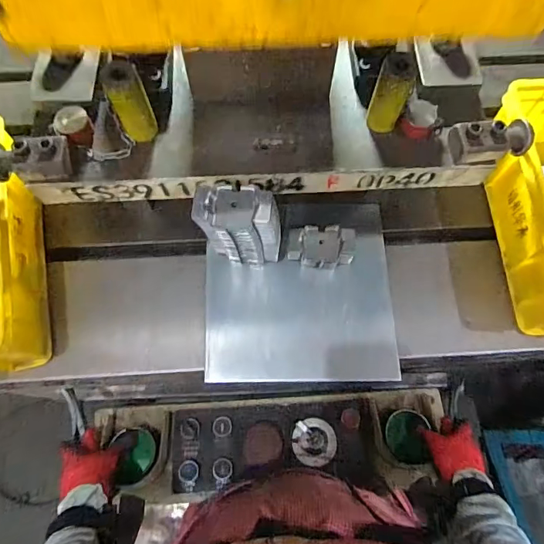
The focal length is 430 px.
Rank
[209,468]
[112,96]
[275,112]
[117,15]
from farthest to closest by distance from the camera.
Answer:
[209,468] > [275,112] > [112,96] > [117,15]

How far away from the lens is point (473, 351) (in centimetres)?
60.3

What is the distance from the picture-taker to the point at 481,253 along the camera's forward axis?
635mm

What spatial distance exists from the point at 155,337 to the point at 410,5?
530mm

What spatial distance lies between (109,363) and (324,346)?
0.30 meters

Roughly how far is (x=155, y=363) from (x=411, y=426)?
0.40 meters

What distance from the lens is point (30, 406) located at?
1.64 metres

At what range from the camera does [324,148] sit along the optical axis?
55.7 cm

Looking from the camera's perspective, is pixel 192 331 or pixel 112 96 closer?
pixel 112 96

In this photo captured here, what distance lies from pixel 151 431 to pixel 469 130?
1.994 ft

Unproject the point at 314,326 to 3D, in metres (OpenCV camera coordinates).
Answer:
(0.061, 0.078, 0.614)

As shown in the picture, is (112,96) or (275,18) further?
(112,96)

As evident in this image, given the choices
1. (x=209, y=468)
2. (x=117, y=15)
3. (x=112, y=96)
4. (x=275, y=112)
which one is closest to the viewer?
(x=117, y=15)

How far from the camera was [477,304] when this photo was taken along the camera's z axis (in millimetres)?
613

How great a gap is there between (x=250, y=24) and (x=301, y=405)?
23.18 inches

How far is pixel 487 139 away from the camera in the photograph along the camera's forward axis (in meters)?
0.52

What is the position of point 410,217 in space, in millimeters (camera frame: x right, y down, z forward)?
(216, -86, 669)

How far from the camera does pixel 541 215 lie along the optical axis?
1.761ft

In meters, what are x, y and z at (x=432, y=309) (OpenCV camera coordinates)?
(0.237, 0.054, 0.631)

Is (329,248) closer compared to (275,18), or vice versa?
(275,18)

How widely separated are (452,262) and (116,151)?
1.604 feet

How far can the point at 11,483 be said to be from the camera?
5.227ft

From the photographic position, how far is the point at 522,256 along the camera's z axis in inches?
23.75
